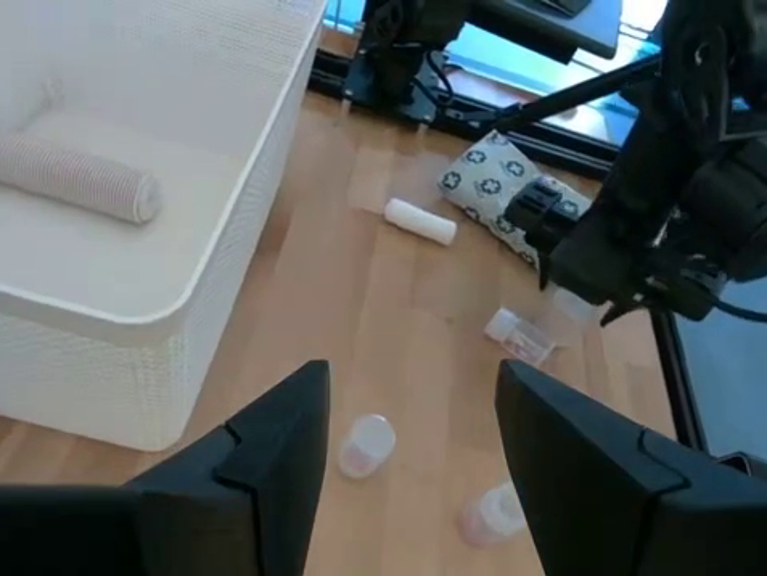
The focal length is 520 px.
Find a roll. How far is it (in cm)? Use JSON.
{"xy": [21, 161], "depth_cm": 46.6}
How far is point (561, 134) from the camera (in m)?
0.755
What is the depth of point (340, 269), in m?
0.536
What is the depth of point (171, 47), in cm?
49.3
